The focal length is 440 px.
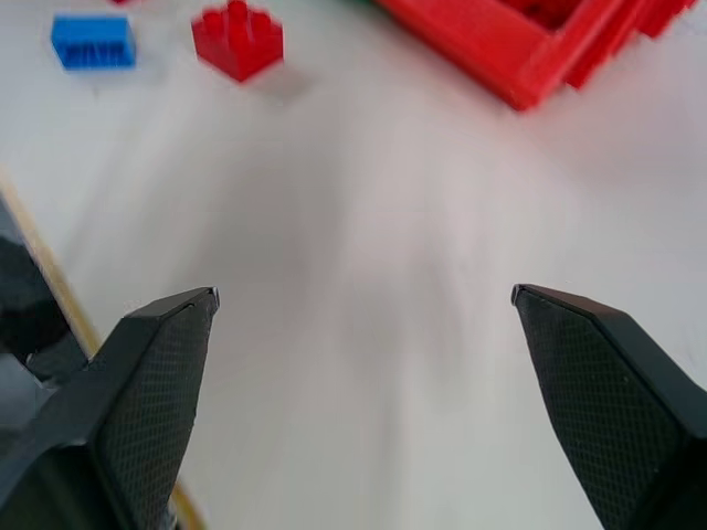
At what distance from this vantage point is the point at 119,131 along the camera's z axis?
205mm

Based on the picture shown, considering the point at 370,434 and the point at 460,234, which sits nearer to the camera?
the point at 370,434

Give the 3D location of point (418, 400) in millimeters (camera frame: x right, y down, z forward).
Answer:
(25, 47, 150)

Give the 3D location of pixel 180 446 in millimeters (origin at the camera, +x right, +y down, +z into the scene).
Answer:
(-29, 33, 77)

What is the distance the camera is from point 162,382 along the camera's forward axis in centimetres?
7.2

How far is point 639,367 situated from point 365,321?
106 mm

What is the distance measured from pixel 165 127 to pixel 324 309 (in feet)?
0.400

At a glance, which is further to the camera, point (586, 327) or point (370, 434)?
point (370, 434)

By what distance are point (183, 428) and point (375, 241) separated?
0.391 feet

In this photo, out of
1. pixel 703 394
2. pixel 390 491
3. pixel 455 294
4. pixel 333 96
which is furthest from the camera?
pixel 333 96

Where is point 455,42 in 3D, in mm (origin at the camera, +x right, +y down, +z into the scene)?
(57, -113, 224)

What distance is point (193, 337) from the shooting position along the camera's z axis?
0.087 meters

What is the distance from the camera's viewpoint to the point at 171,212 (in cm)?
18.3

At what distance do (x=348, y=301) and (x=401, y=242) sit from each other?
37mm

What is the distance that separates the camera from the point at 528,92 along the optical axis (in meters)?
0.206

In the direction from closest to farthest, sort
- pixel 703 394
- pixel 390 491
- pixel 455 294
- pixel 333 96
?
pixel 703 394, pixel 390 491, pixel 455 294, pixel 333 96

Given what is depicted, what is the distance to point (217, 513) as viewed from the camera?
0.115 meters

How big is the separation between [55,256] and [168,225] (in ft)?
0.141

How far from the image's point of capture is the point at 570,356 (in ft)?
0.262

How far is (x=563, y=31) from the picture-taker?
0.643 ft

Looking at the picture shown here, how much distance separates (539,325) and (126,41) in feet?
0.751

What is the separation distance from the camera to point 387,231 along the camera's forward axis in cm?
18.7
